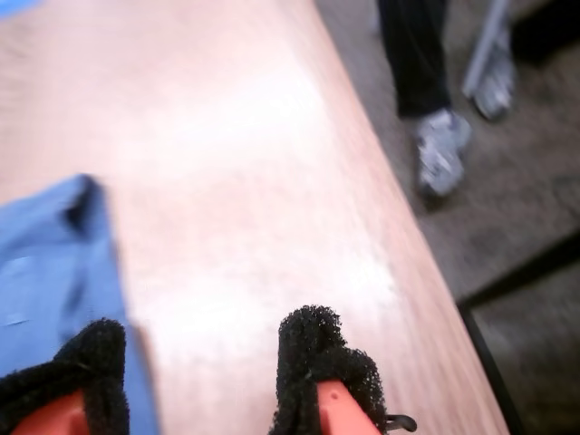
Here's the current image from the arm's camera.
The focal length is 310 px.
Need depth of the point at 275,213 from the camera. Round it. 17 cm
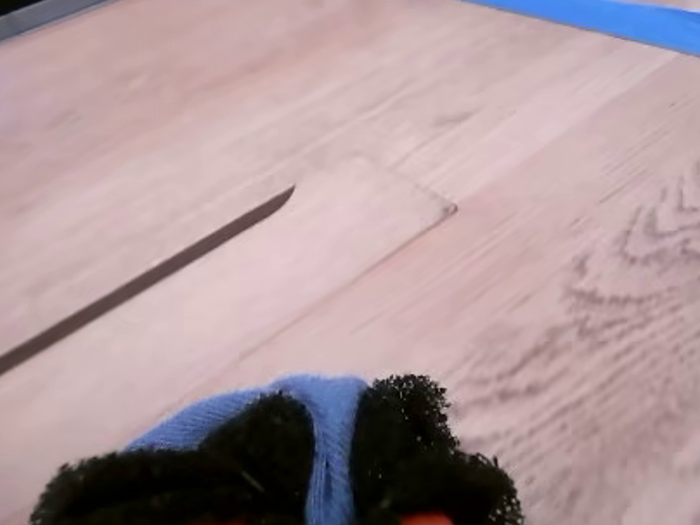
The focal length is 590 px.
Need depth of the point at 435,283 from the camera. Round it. 27 cm
